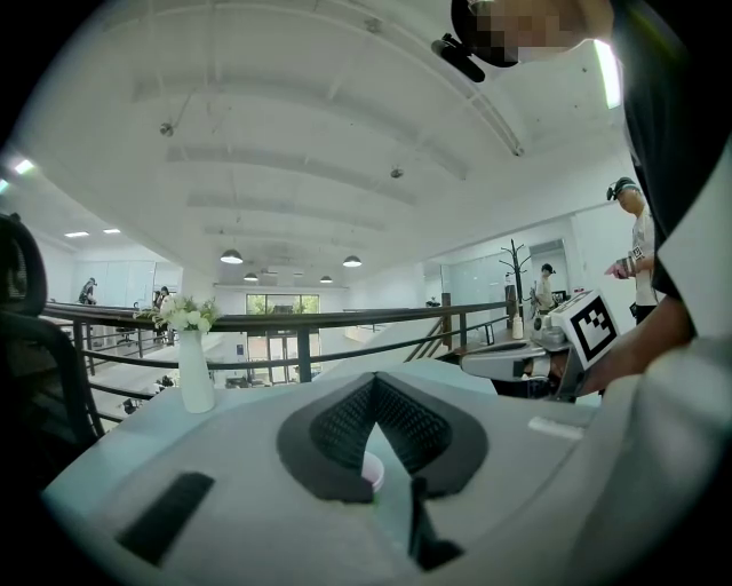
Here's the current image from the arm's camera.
Input: Find which of the surface at 390,254 and the surface at 324,359 lies farther from the camera. Answer in JSON.
Output: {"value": "surface at 390,254"}
Input: Please tell me the depth of the surface at 373,174 as seen from the camera. [m] Answer in JSON.
Output: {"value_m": 3.18}
Input: Can you tell me which is farther away, the surface at 467,168 or the surface at 300,229? Answer in JSON.
Output: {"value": "surface at 300,229"}
Input: What is the distance between the camera and the surface at 313,187 (m)? Answer in JSON.
Output: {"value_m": 3.38}
Input: please estimate depth for the surface at 407,199
[m] Answer in JSON.
Output: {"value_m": 3.97}
